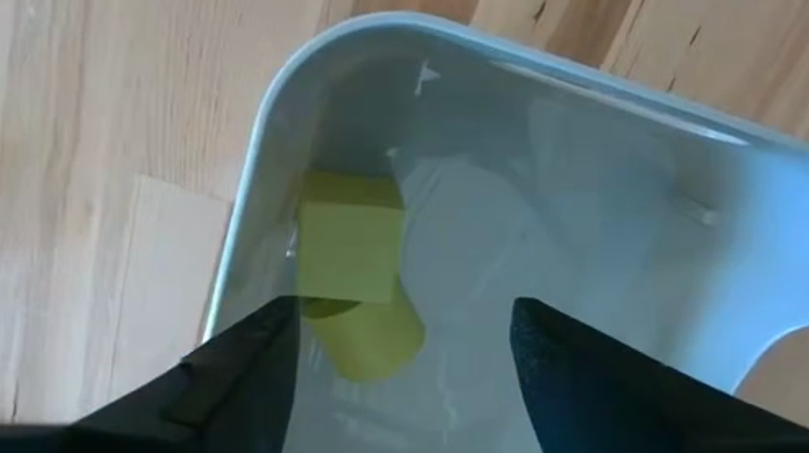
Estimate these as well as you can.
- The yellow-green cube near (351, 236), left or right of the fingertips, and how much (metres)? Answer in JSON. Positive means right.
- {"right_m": -0.015}
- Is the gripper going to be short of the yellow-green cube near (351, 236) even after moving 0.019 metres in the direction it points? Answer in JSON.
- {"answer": true}
